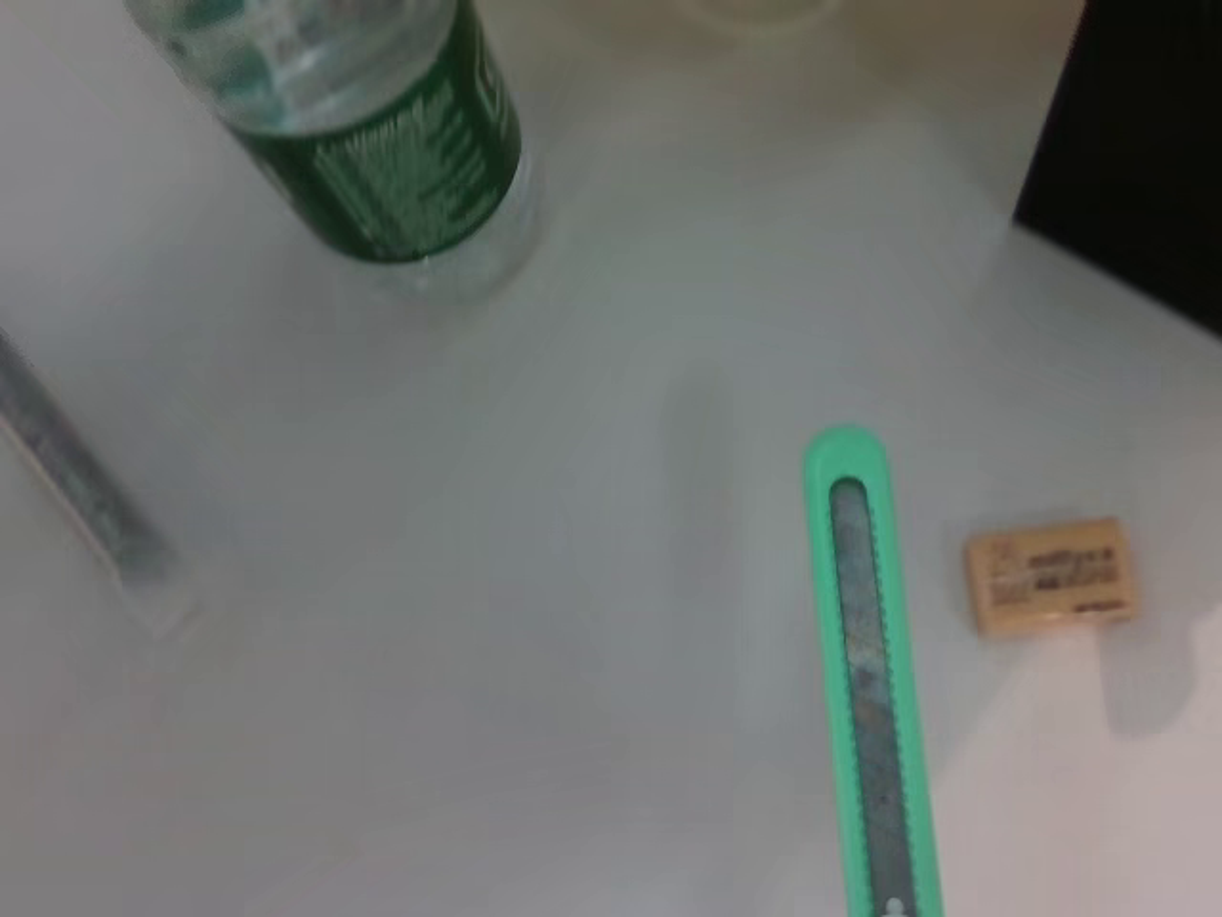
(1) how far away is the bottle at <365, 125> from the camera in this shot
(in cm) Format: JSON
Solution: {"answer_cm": 22.9}
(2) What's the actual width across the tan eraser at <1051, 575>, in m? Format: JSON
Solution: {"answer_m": 0.022}
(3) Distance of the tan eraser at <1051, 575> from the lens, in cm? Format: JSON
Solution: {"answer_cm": 25.3}
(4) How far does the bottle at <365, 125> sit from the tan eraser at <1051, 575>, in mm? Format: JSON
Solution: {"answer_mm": 172}
